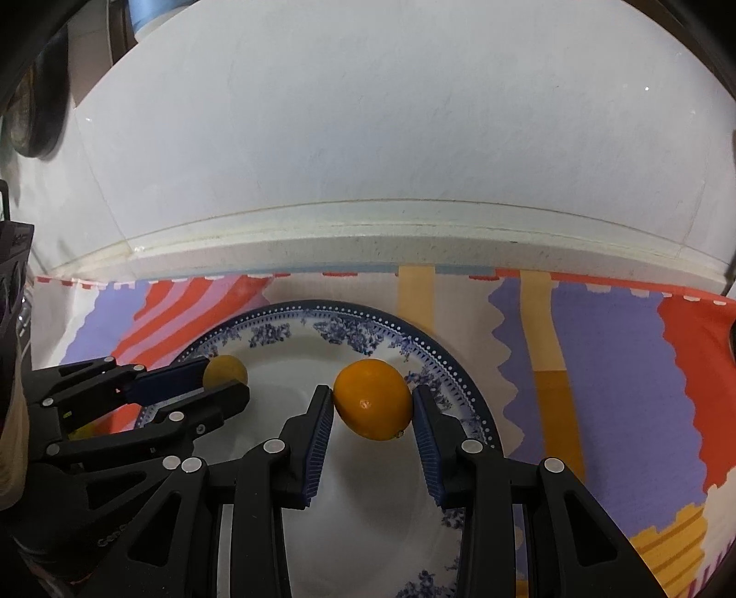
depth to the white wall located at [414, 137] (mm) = 144
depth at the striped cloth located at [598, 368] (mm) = 141
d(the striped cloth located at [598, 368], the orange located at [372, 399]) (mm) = 152
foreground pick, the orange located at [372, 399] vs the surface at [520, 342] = orange located at [372, 399]
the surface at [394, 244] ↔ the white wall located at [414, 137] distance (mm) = 73
